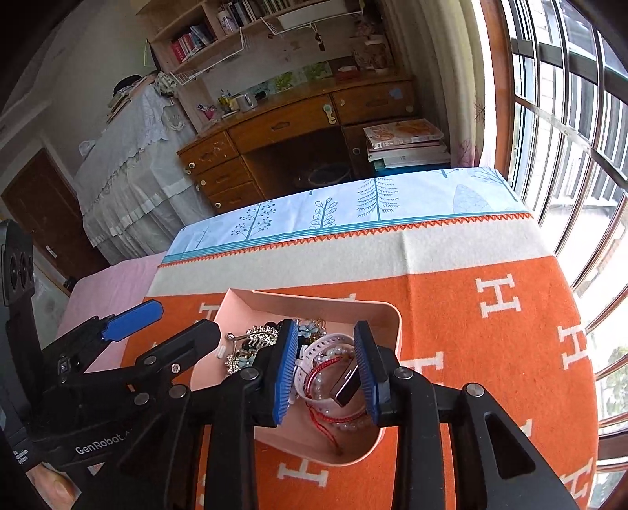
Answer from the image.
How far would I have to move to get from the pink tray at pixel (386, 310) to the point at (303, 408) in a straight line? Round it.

Looks like 5 in.

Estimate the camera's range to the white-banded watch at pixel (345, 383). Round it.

I'd estimate 6 in.

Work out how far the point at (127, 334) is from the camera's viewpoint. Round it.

About 5 in from the camera.

